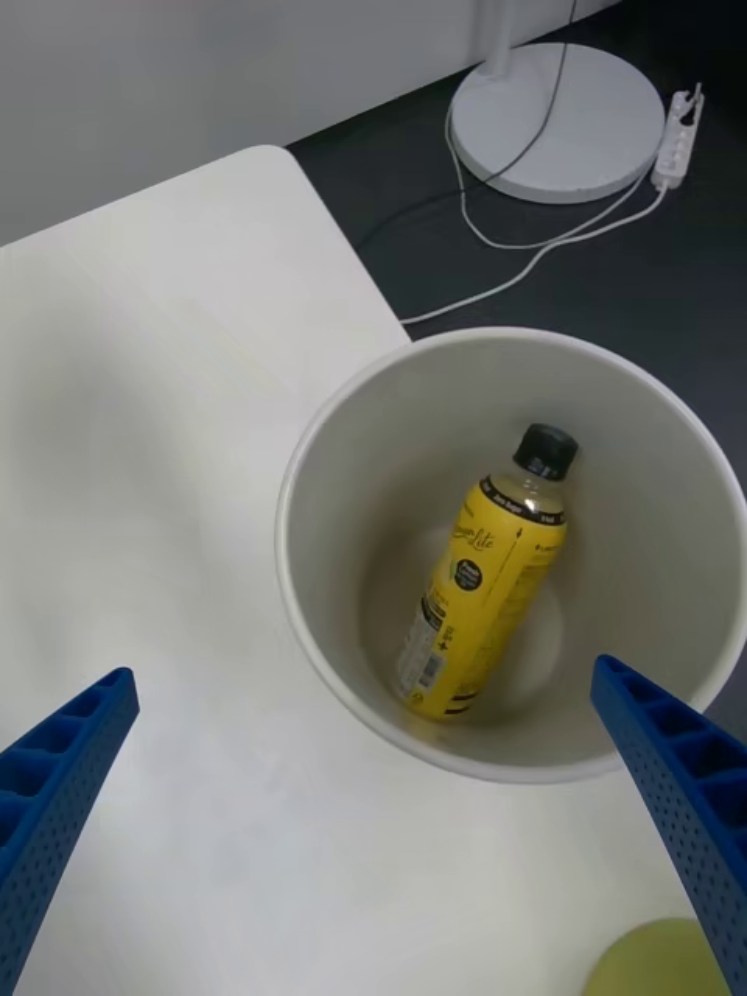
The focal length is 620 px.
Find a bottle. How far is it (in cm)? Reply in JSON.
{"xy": [501, 545], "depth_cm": 34.5}
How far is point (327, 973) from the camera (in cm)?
40.2
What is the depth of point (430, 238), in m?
1.552
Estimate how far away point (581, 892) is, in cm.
41.0
